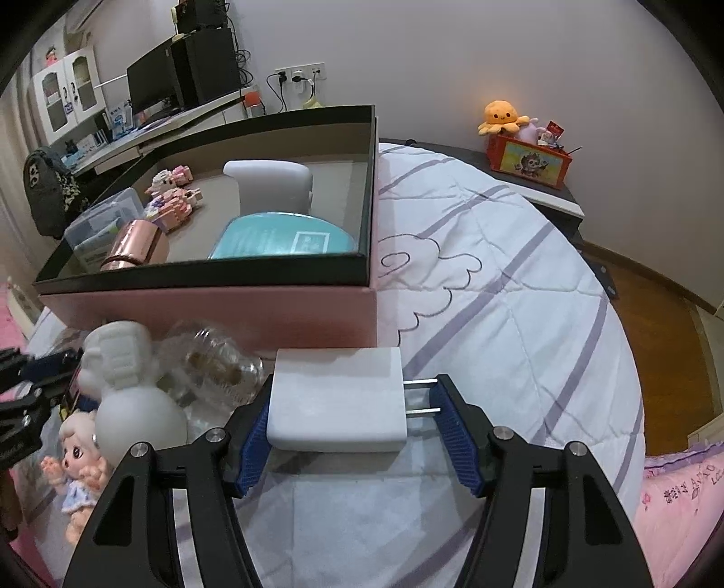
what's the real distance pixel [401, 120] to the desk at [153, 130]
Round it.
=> 41 inches
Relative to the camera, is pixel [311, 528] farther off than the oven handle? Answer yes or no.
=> no oven handle in this image
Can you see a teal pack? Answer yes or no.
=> yes
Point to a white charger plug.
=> [335, 398]
